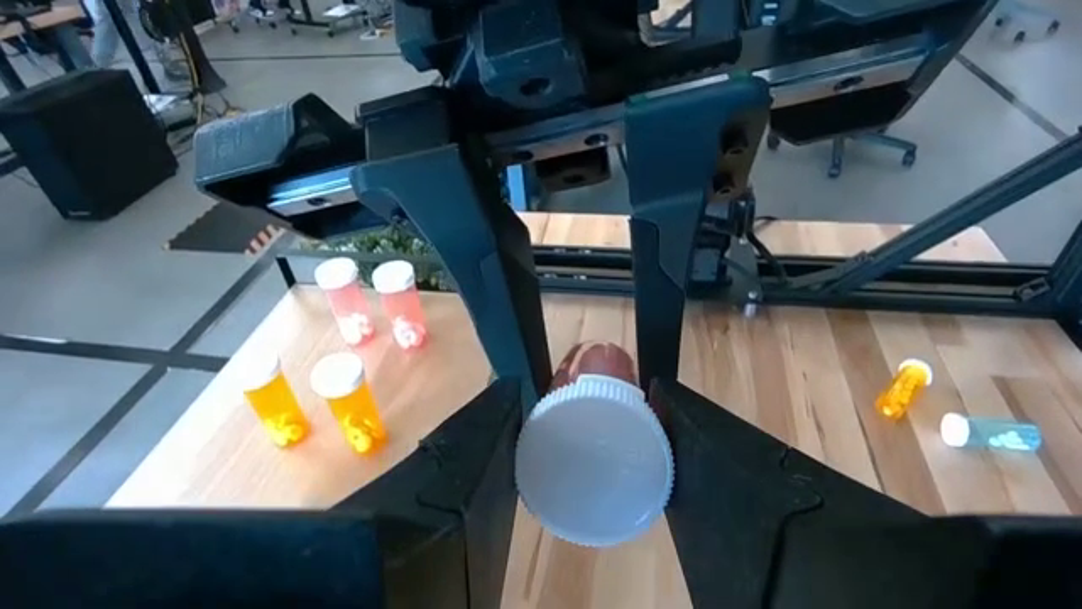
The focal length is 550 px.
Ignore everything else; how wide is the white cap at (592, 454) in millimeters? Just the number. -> 25
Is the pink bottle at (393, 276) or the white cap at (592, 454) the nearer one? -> white cap
